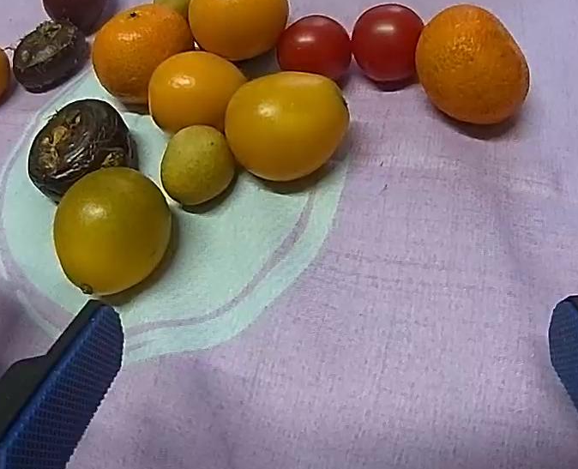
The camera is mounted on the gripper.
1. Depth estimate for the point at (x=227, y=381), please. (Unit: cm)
~14.9 centimeters.
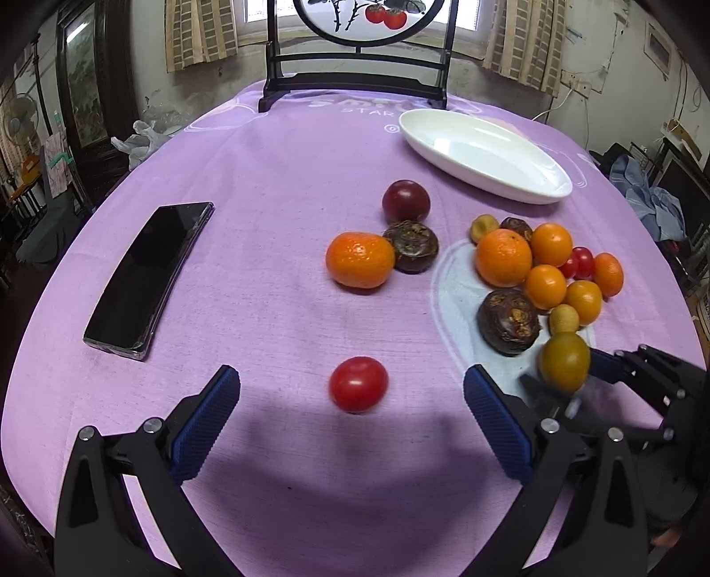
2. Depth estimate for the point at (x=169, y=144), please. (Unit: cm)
~31.2 centimeters.
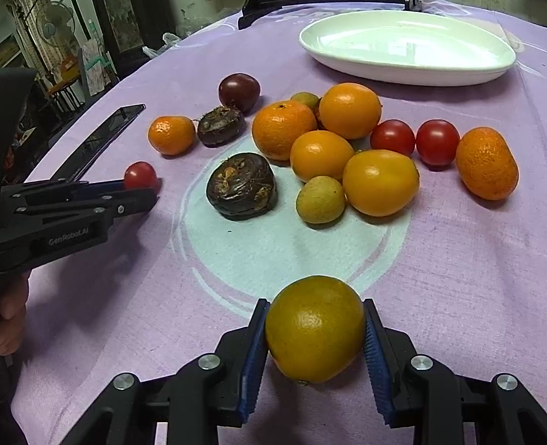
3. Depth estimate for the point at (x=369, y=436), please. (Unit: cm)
~9.1 centimeters.
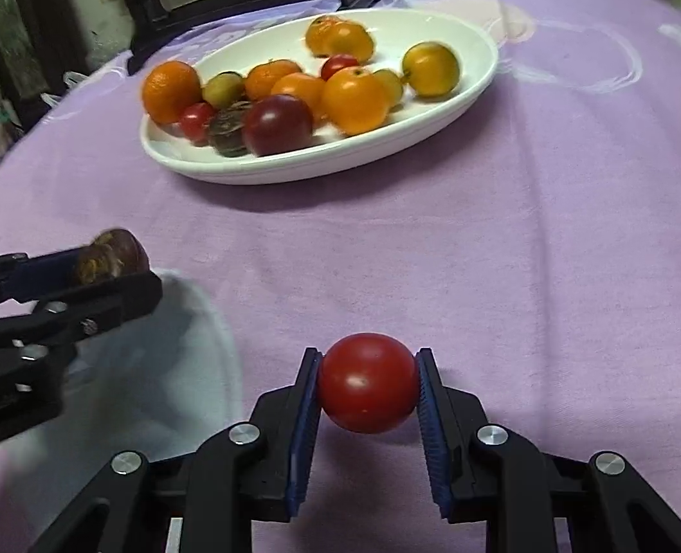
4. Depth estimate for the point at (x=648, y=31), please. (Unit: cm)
~25.1 centimeters.
